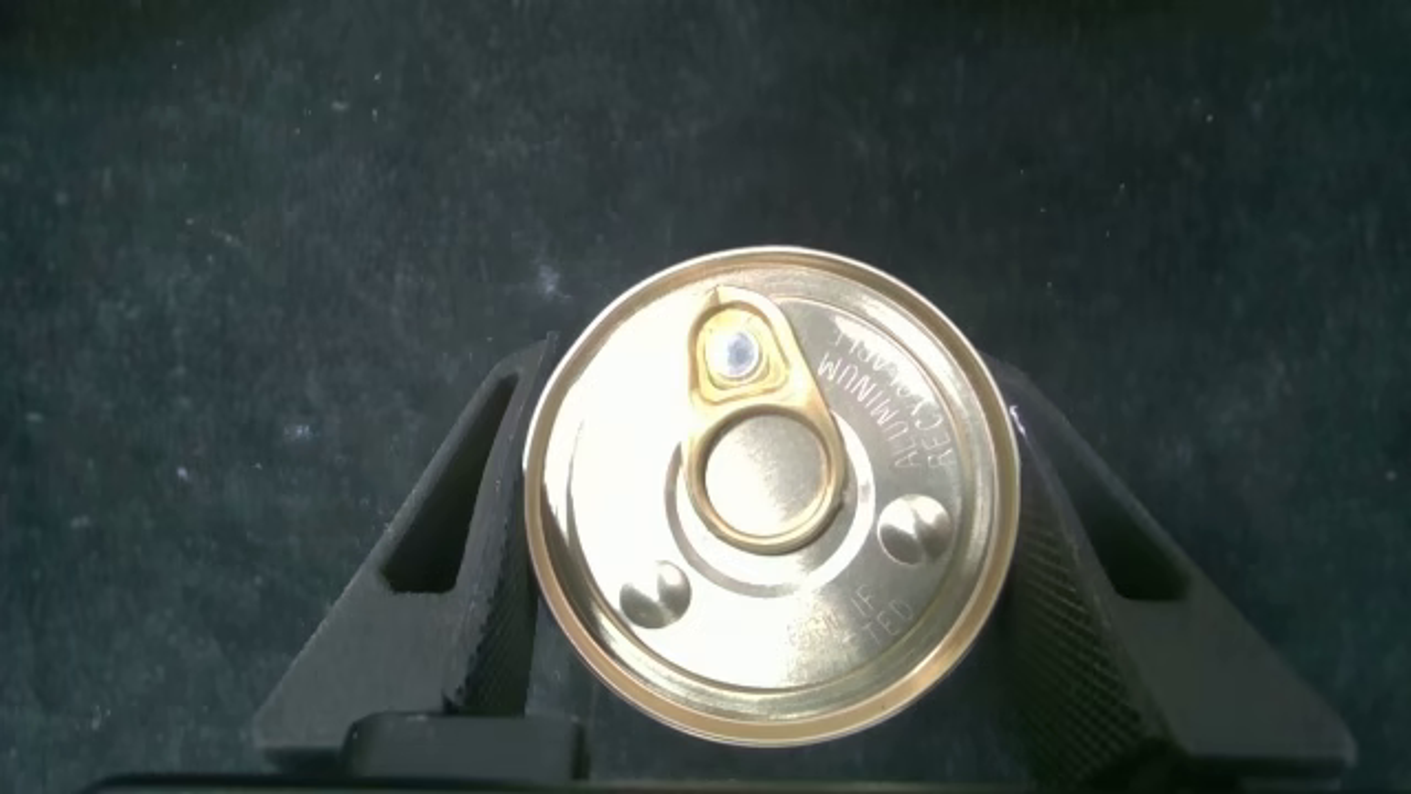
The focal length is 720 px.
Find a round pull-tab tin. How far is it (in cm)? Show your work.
Pixel: (772, 455)
Endpoints: (771, 248), (771, 744)
Apparent span = 744 − 248 = 496 px
True span ≈ 6.4 cm
Distance = focal length × true span / apparent span = 720 × 6.4 / 496 = 9.3 cm
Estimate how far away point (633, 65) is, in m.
0.126
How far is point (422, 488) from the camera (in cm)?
9.5
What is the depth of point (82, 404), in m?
0.131
